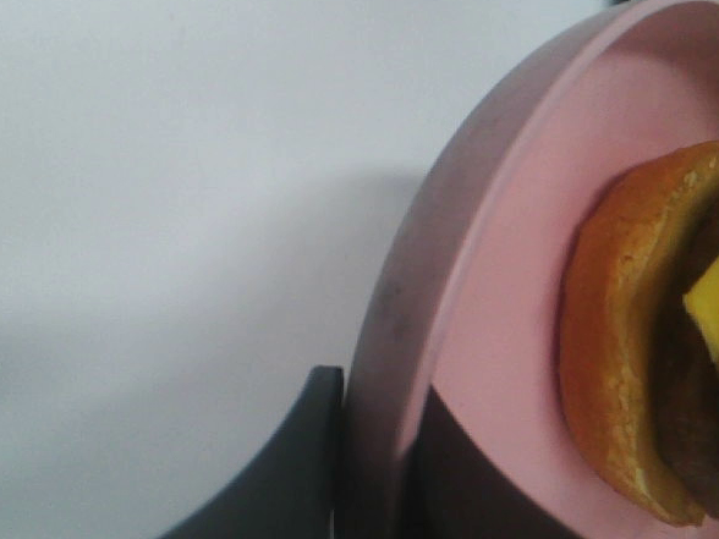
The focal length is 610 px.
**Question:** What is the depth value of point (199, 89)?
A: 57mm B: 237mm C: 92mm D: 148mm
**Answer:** B

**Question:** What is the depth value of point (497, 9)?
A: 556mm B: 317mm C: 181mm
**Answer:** B

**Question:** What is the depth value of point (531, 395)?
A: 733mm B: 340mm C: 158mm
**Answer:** C

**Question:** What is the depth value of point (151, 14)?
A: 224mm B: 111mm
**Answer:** A

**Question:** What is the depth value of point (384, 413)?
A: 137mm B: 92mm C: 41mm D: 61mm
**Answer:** B

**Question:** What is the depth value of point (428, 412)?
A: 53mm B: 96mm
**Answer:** B

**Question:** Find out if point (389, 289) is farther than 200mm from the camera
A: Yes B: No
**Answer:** B

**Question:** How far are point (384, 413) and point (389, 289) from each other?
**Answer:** 21mm

